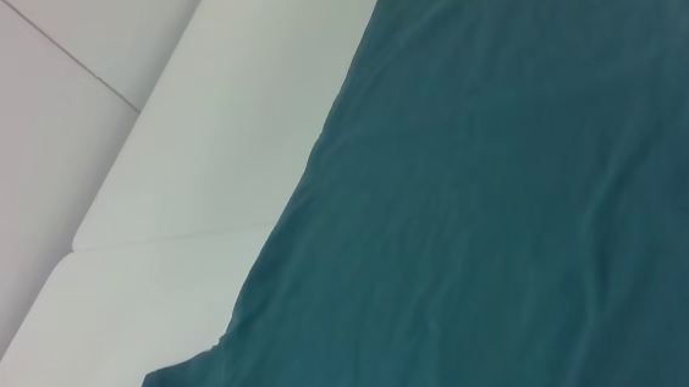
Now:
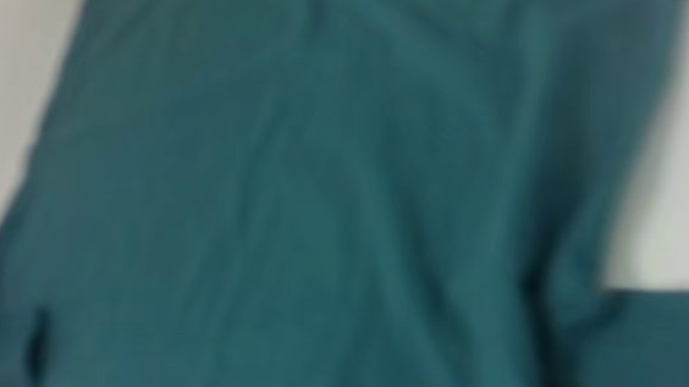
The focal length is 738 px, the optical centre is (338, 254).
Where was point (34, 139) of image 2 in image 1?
[323, 137]
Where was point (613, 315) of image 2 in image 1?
out of view
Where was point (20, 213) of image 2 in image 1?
[304, 211]
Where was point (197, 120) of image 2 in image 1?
[531, 135]
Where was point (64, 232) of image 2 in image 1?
[355, 239]
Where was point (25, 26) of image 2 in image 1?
[315, 21]
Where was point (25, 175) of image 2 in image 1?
[310, 172]
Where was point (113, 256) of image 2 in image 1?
[415, 275]
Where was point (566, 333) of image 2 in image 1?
out of view
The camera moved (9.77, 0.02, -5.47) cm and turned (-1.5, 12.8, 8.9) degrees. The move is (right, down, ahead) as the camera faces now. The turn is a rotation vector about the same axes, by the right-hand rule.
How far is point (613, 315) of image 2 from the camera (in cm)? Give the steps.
Same point in image 1: out of view, so can't triangulate
Estimated depth: about 28.8 cm
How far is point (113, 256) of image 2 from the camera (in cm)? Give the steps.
Same point in image 1: (415, 275)
Lens distortion: small
Corrected for the turn = (415, 275) rotated by (1.5, -12.8, -8.9) degrees = (251, 256)
Shift in x = 251 - 113 = 138 px
Pixels from centre = 251 - 338 = -87 px
Depth = (focal length * move right - pixels from centre * move ahead) / shift = (738 * 9.77 - (-87) * (-5.47)) / 138 = (7210.26 - 475.89) / 138 = 6734.37 / 138 = 48.8 cm
